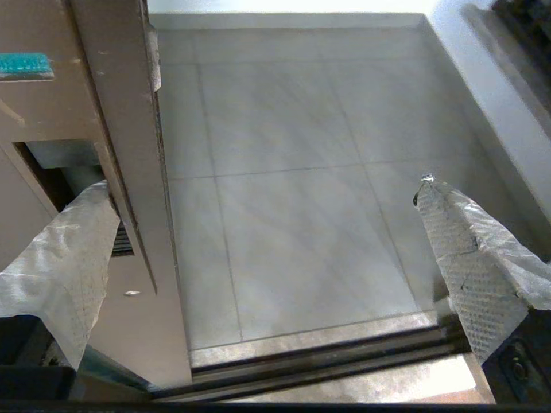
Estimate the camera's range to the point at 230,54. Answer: That's 5.7 ft.
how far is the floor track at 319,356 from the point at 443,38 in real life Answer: Best guess: 5.9 ft.
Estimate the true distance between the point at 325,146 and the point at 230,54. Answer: The distance is about 2.0 ft.
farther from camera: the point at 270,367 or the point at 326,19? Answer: The point at 326,19 is deeper.
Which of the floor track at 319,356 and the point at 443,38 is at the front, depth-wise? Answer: The floor track at 319,356, by the look of it.
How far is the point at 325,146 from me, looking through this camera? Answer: The point at 325,146 sits about 5.3 ft away.
